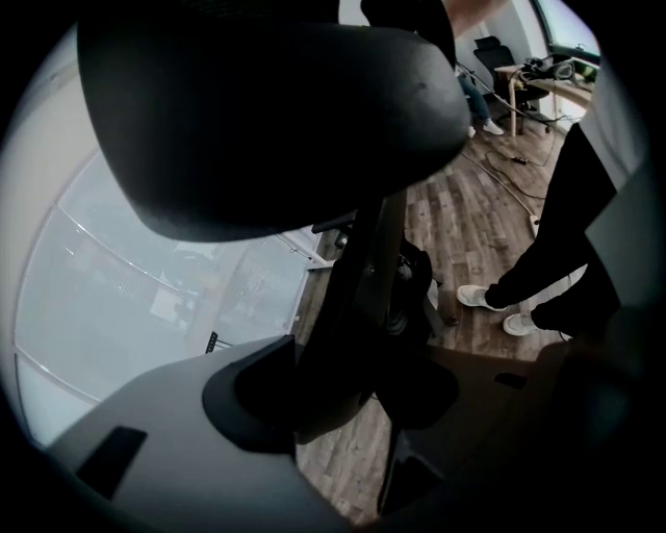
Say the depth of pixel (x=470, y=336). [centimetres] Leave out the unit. 64.7
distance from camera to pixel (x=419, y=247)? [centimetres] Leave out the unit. 111.0
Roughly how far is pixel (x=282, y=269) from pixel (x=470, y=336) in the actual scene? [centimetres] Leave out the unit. 158.6
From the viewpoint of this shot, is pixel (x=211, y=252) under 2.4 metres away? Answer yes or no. Yes.
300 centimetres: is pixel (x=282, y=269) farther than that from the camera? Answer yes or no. No.
